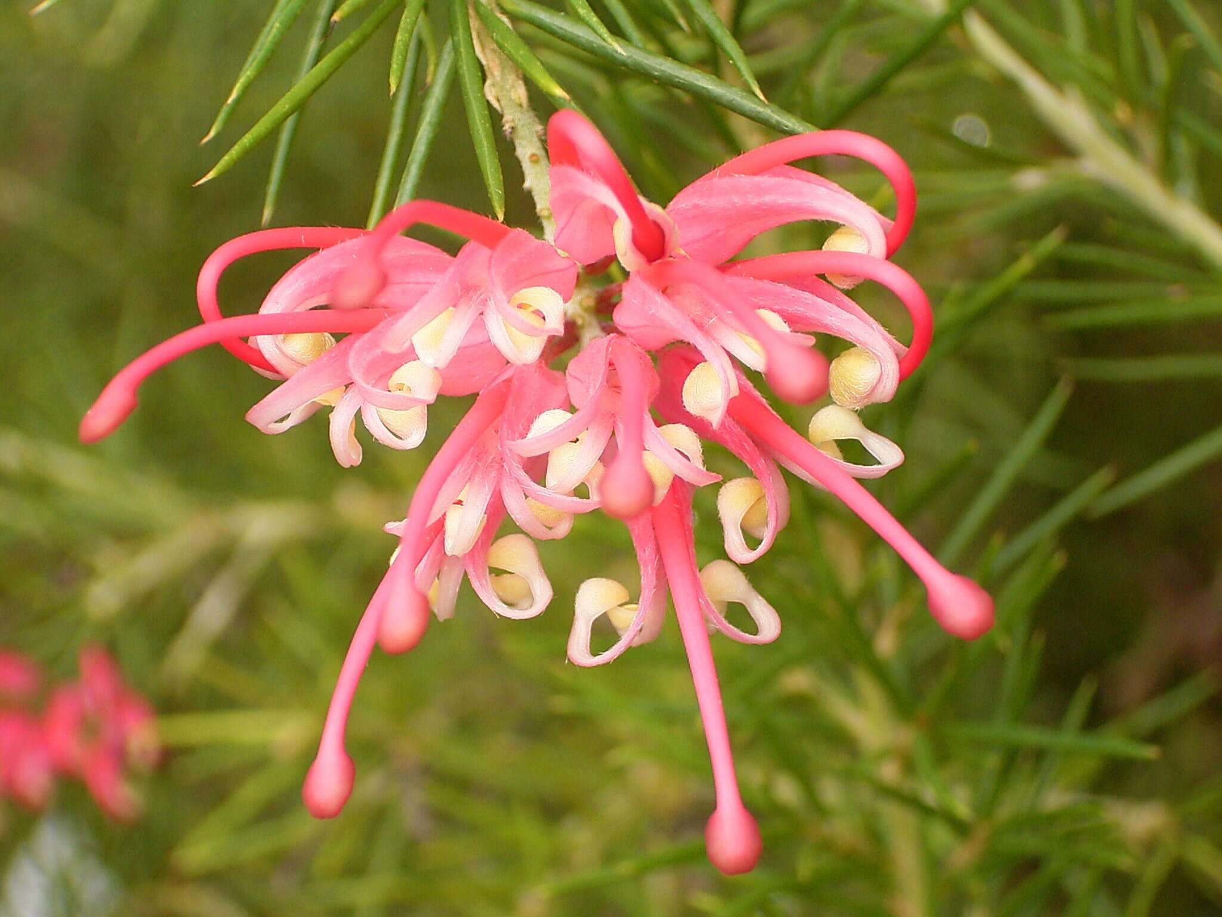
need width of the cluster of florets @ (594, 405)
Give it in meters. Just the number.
0.040
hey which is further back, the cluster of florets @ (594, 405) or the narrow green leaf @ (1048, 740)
narrow green leaf
